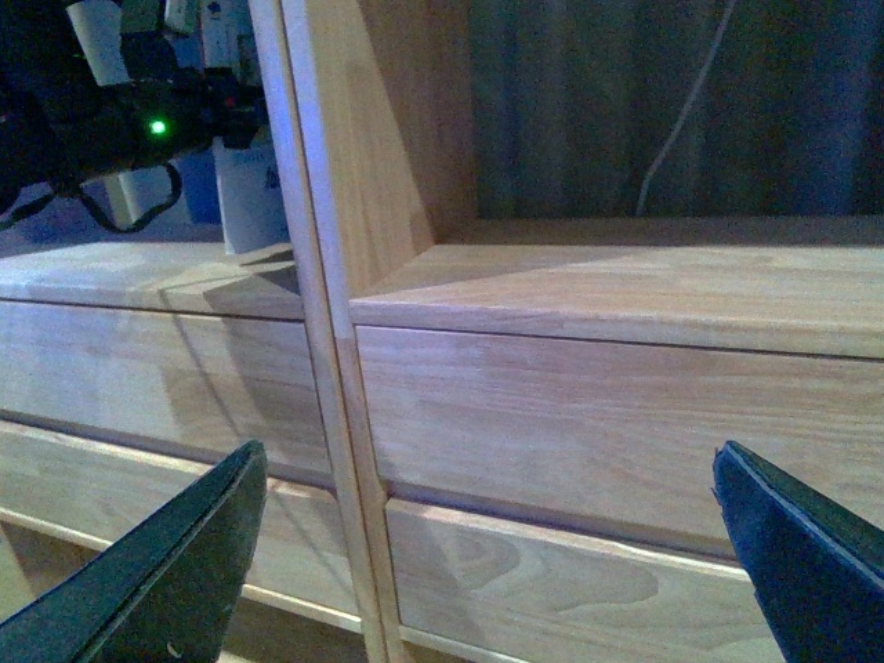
Operator: Left/right offset of the divider @ <297, 207> with respect to the end effector, in centimeters?
Robot: left by 10.4
Operator: how much further does the gripper need to advance to be level with the divider @ <297, 207>
(Unit: centimeters) Digits only.
Robot: 27.8
